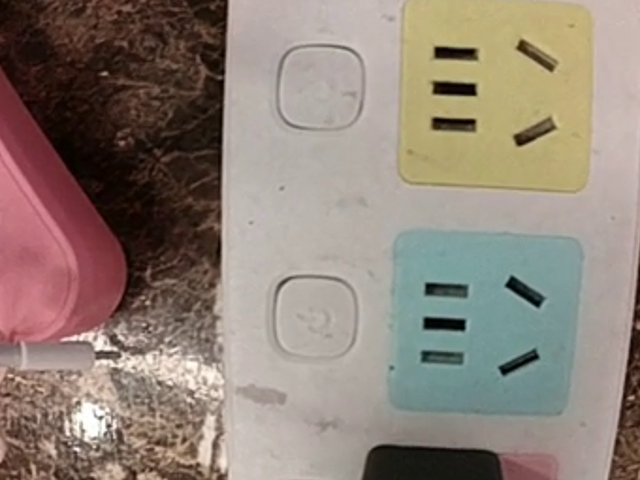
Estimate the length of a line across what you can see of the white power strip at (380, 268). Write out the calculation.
Physical span ≈ 7.5 cm
Edge pixels: (225, 267), (635, 272)
Span in the image = sqrt((635 - 225)^2 + (272 - 267)^2) = 410 px
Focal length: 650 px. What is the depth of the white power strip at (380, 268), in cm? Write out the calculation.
Depth = focal length * physical span / span in the image = 650 * 7.5 / 410 = 11.9 cm
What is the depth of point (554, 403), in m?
0.116
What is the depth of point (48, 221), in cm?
12.0
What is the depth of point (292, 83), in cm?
11.1
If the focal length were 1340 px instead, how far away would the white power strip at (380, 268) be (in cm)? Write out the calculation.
Depth = focal length * physical span / span in the image = 1340 * 7.5 / 410 = 24.5 cm
